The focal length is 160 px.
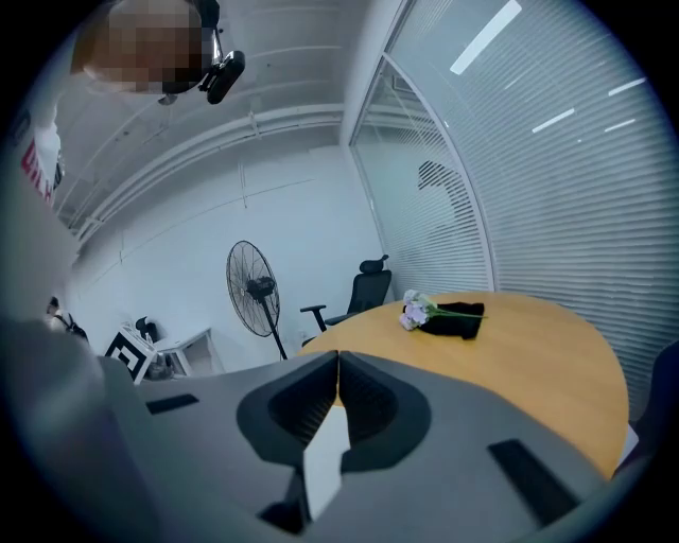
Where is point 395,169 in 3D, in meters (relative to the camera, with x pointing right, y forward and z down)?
(0.418, 1.107, -0.804)

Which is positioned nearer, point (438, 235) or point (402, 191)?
point (438, 235)

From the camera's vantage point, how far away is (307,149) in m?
1.79

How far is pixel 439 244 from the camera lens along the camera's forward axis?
917mm

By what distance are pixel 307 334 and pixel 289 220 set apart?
4.429ft

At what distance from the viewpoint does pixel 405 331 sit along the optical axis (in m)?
0.56

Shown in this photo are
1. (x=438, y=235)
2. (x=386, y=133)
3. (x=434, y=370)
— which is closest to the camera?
(x=434, y=370)

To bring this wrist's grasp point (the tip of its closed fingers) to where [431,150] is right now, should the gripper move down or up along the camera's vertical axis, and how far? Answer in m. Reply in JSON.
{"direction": "up", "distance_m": 0.749}

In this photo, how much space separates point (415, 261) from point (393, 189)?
0.64 m

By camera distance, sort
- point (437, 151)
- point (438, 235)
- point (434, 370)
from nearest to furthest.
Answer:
1. point (434, 370)
2. point (437, 151)
3. point (438, 235)

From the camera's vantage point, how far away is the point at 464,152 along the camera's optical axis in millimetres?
547

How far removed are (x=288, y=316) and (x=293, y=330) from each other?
0.18 metres

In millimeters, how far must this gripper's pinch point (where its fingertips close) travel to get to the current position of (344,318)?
849

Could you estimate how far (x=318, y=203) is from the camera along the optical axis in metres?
1.79

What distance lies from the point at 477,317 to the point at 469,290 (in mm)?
394

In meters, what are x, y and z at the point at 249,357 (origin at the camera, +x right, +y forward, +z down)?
(-1.139, 1.649, 1.079)

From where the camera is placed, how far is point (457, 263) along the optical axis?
811mm

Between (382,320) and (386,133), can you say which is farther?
(386,133)

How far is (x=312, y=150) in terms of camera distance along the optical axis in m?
1.80

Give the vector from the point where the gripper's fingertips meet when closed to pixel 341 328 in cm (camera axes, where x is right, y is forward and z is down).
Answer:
(0.0, 65.8, 23.6)

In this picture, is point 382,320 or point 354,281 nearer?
point 382,320

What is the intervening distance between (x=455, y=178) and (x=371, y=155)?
1004 millimetres

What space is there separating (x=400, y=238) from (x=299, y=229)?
109.7 centimetres

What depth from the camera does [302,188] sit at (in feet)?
5.81

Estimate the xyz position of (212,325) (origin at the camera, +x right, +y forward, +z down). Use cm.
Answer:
(-159.9, 158.4, 67.7)

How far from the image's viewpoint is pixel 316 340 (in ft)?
2.24

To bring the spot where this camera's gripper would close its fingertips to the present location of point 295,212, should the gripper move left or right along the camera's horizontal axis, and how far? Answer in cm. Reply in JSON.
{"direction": "left", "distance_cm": 54.1}
